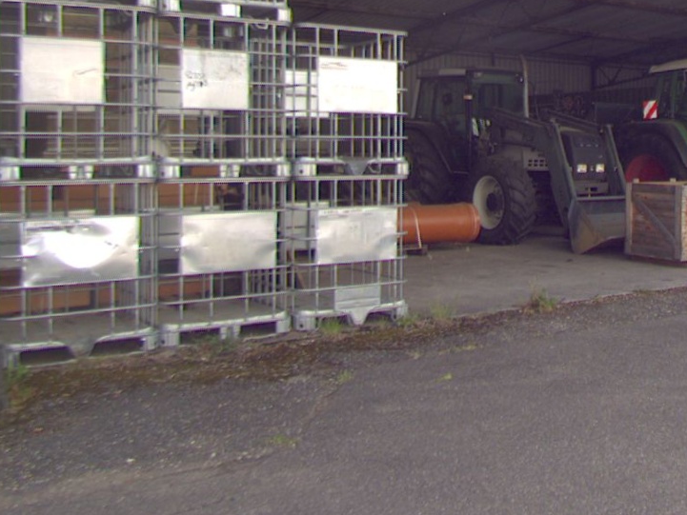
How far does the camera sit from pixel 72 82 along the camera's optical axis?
6.58 metres

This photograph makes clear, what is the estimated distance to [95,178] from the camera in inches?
316

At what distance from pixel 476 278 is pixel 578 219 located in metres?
3.02

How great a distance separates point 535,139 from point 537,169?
2.58 ft

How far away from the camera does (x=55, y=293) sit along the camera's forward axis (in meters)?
8.25

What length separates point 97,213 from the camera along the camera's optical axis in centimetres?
792

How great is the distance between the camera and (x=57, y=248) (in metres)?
6.66

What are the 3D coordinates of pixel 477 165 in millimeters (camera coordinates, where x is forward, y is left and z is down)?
(13988, -2006, -1298)

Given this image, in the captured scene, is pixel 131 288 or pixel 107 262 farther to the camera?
pixel 131 288

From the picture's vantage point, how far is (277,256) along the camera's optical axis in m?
7.80

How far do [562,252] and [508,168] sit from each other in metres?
1.70

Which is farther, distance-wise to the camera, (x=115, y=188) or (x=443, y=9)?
(x=443, y=9)

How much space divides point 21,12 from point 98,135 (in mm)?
1519

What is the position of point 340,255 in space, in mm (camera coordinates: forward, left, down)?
(7571, -3, -14)

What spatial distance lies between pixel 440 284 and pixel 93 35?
4.01 meters

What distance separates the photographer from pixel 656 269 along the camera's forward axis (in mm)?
10329

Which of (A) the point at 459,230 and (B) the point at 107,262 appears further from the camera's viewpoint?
(A) the point at 459,230

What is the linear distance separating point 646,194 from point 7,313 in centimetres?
706

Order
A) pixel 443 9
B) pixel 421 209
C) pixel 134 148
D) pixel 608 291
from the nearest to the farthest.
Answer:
1. pixel 134 148
2. pixel 608 291
3. pixel 421 209
4. pixel 443 9

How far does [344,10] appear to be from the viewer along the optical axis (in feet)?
69.0

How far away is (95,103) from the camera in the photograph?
7954mm

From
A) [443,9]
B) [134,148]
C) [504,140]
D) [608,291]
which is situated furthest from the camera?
[443,9]

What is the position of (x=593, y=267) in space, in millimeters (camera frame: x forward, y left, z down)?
(10776, -2897, 140)
